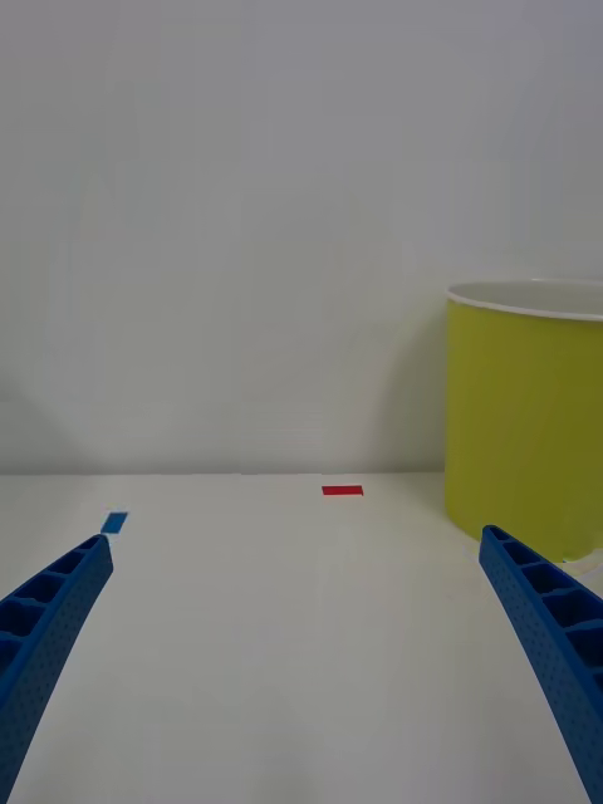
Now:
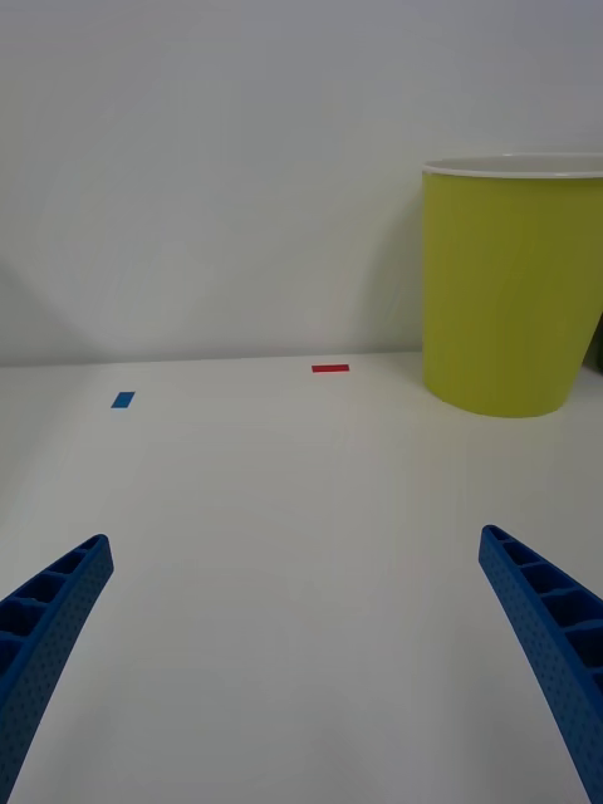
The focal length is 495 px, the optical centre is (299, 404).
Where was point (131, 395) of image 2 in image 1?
[124, 515]
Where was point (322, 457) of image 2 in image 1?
[342, 608]
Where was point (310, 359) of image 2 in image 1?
[320, 479]
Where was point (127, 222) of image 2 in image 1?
[137, 332]
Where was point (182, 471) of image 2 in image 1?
[182, 623]
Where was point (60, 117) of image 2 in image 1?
[79, 229]
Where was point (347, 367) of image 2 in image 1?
[360, 489]
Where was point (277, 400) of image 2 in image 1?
[287, 528]
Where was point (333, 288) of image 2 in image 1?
[348, 404]
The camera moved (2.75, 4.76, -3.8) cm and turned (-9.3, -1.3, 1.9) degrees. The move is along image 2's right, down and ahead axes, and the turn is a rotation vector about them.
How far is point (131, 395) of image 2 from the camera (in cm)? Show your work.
Match in image 1: (124, 515)
Lens distortion: small
Without the rotation = (124, 515) rotated by (9.3, 1.3, -1.9) degrees = (143, 438)
Shift in y = 438 - 395 = 43 px
Pixels from centre = 438 - 404 = 34 px
Depth = (focal length * move down - pixels from centre * move ahead) / shift = (495 * 4.76 - 34 * (-3.8)) / 43 = (2356.2 - (-129.2)) / 43 = 2485.4 / 43 = 57.8 cm
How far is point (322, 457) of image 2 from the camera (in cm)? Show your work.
Match in image 1: (342, 608)
Lens distortion: small
Without the rotation = (342, 608) rotated by (9.3, 1.3, -1.9) degrees = (356, 518)
Shift in y = 518 - 457 = 61 px
Pixels from centre = 518 - 404 = 114 px
Depth = (focal length * move down - pixels from centre * move ahead) / shift = (495 * 4.76 - 114 * (-3.8)) / 61 = (2356.2 - (-433.2)) / 61 = 2789.4 / 61 = 45.7 cm
